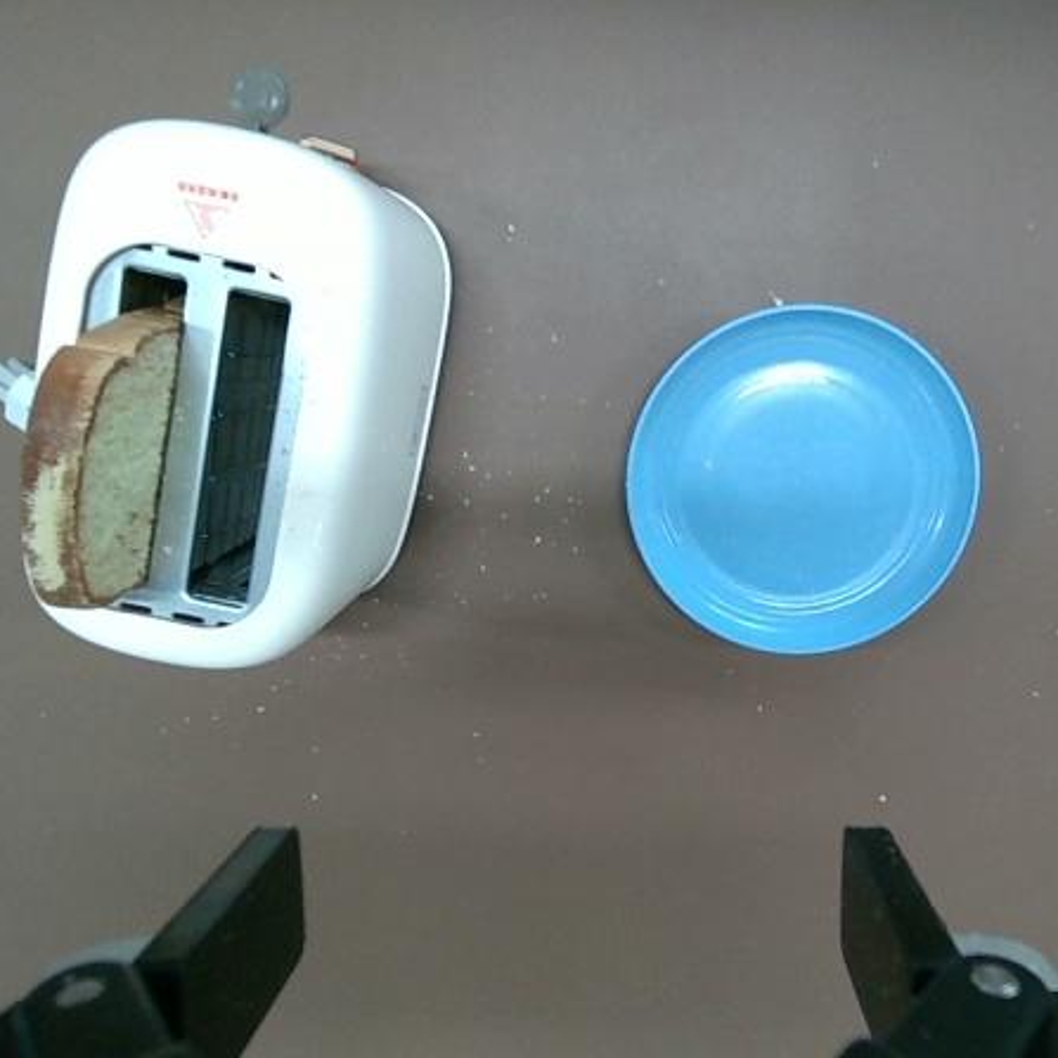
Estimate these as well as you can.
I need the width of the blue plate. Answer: 20 cm
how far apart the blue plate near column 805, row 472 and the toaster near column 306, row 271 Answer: 30 cm
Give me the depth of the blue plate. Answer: 53 cm
